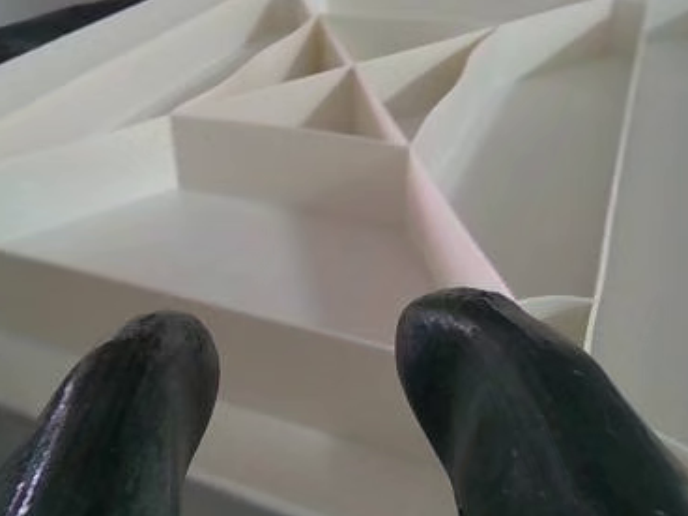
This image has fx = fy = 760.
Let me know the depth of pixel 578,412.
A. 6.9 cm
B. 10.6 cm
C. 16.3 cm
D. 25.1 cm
A
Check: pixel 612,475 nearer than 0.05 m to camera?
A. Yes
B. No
B
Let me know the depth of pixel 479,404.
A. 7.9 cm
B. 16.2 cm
A
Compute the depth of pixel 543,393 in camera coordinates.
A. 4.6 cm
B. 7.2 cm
B
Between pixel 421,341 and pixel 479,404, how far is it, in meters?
0.017 m
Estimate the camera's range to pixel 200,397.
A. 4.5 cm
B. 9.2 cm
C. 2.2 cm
B
